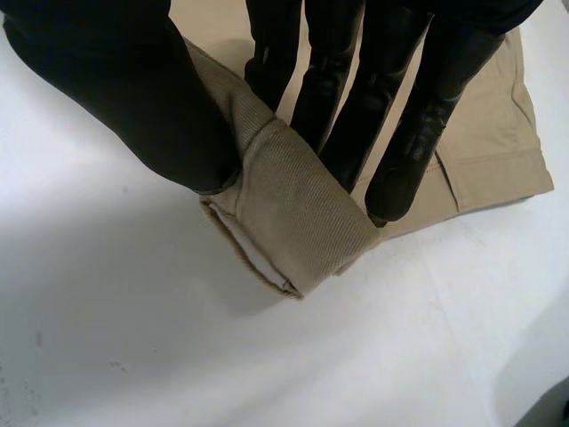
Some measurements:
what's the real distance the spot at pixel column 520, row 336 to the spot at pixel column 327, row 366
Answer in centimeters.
Just about 18.2 cm.

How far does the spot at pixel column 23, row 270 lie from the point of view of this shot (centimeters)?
It's about 14.5 cm away.

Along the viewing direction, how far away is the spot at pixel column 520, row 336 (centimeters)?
27.3 cm from the camera.

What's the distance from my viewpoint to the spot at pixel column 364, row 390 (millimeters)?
Roughly 198 mm.

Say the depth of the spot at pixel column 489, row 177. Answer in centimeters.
30.2 cm, roughly.

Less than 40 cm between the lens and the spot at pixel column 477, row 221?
Yes

